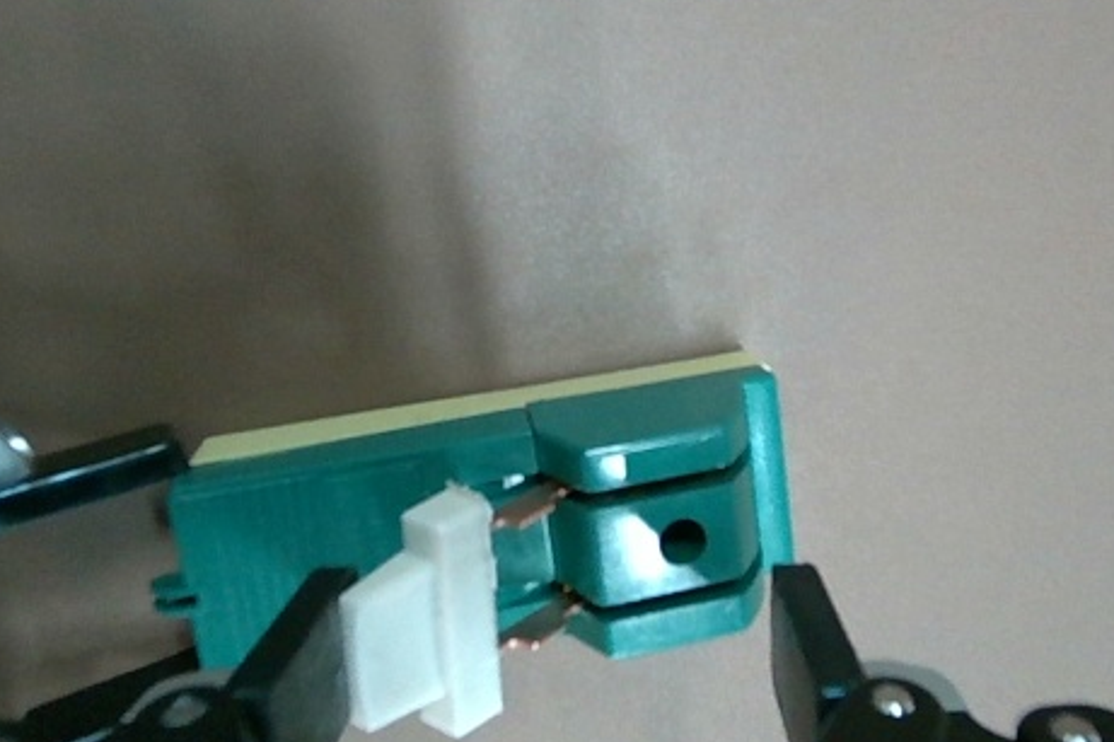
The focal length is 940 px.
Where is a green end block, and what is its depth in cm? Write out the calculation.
Location: (663, 537)
Endpoints: (158, 589), (783, 488)
Size in pixels = √((783 - 158)² + (589 - 488)²) = 633 px
Actual size ≈ 12.2 cm
Depth = focal length · actual size / size in pixels = 940 · 12.2 / 633 = 18.1 cm
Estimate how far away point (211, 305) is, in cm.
19.4
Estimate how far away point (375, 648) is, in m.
0.143
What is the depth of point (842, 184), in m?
0.217
